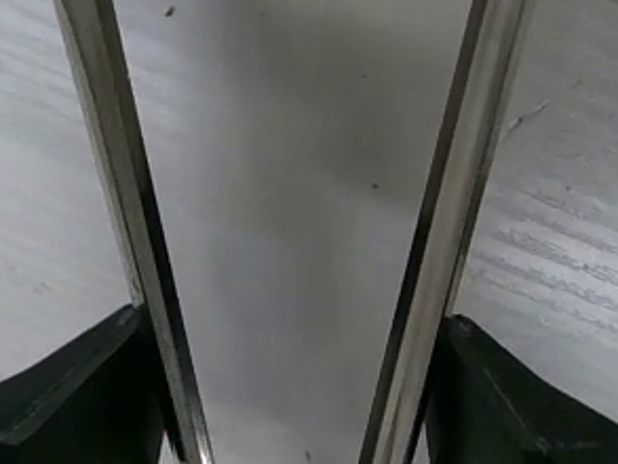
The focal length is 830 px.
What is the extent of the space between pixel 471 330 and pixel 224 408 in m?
0.082

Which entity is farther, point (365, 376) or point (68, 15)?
point (365, 376)

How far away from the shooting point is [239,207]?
16.7cm

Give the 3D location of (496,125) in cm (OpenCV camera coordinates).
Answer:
(3.5, -2.0, 15.3)

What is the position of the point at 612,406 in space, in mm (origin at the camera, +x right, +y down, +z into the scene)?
(69, 40, 186)

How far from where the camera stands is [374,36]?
0.481 feet

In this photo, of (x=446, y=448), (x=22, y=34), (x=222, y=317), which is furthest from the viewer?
(x=222, y=317)

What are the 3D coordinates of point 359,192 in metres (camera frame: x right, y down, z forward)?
(0.010, -0.008, 0.163)

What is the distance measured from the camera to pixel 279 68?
5.94 inches

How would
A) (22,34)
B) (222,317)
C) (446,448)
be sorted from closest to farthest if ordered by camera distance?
(446,448)
(22,34)
(222,317)

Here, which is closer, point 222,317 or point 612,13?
point 612,13

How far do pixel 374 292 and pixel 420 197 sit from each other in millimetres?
25

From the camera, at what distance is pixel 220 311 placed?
0.593 feet

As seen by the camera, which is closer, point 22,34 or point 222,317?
point 22,34

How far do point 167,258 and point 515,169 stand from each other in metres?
0.073

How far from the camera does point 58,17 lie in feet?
0.489

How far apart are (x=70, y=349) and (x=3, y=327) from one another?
7.5cm

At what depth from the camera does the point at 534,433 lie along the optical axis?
3.49 inches

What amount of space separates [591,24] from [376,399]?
0.095 m

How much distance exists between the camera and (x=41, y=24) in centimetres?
15.0

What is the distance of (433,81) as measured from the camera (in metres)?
0.150

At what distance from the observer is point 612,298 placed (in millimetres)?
171

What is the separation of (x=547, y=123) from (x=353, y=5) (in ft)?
0.138
